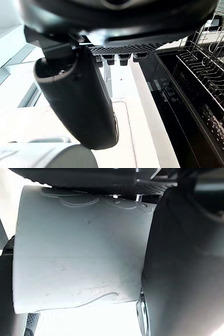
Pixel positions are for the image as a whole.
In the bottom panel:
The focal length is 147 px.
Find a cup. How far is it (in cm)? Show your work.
Position in the image: (77, 255)
Edge pixels: (14, 247), (142, 266)
Apparent size = √((142 − 14)² + (266 − 247)²) = 129 px
Real size ≈ 5.2 cm
Depth = focal length × real size ÷ apparent size = 147 × 5.2 ÷ 129 = 5.9 cm
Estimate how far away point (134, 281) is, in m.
0.065
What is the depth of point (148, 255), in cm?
6.1
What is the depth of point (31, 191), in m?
0.065
